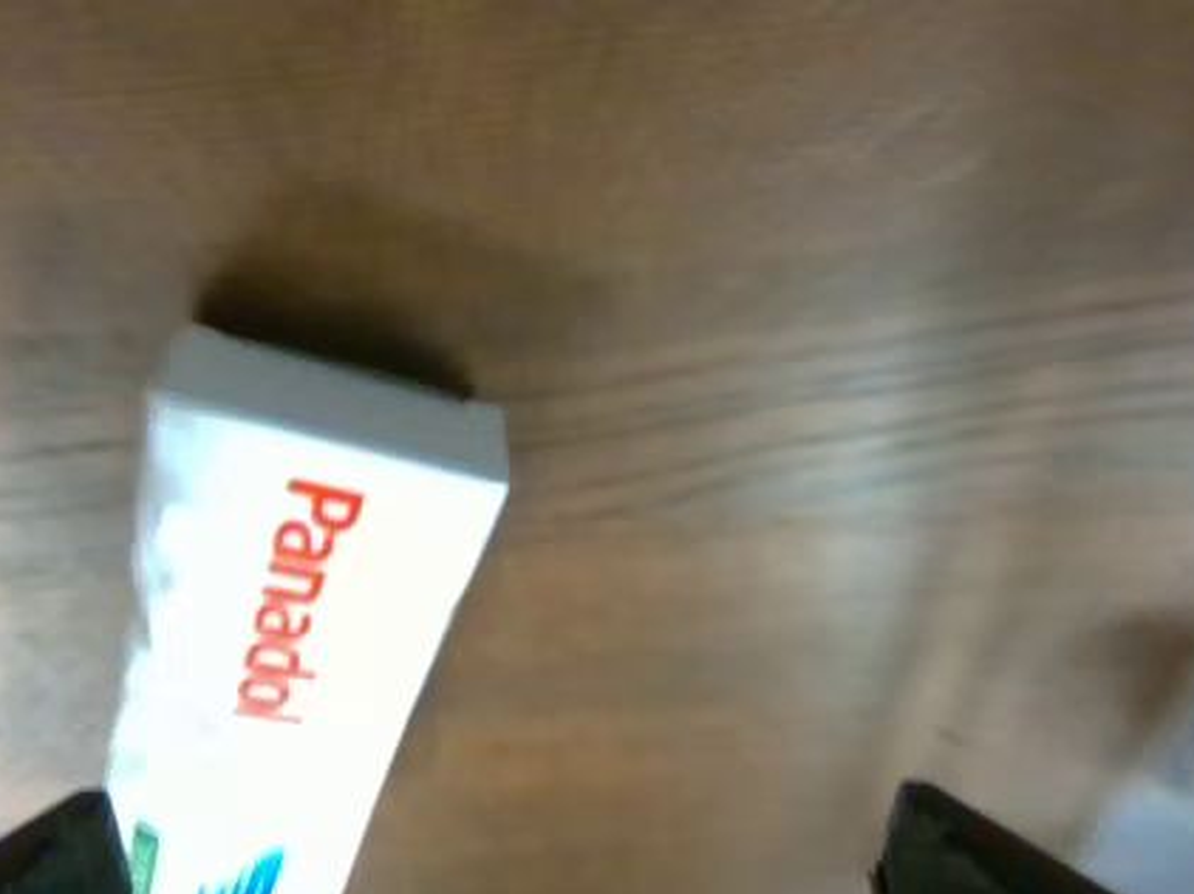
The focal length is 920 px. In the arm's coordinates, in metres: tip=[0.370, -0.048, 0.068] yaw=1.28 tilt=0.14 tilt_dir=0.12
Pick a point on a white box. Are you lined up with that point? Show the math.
White box: pixel (323, 493)
Going straight down, the gripper lands at: (487, 551)
Error right in the picture ≈ -0.022 m
Error up in the picture ≈ 0.011 m
Picture right, in the arm's axes = (cos(yaw), sin(yaw)) = (cos(1.28), sin(1.28)) = (0.287, 0.958)
Picture up, in the arm's axes = (-sin(yaw), cos(yaw)) = (-0.958, 0.287)
Move = error right × picture right + error up × picture up = -0.022 × (0.287, 0.958) + 0.011 × (-0.958, 0.287) = (-0.017, -0.018) m
Target = tip + move = (0.370, -0.048) + (-0.017, -0.018) = (0.353, -0.066) m
Length of the move = √((-0.017)² + (-0.018)²) = 0.025 m
Lined up (within 0.02 m)? 0.025 ≥ 0.02, so no
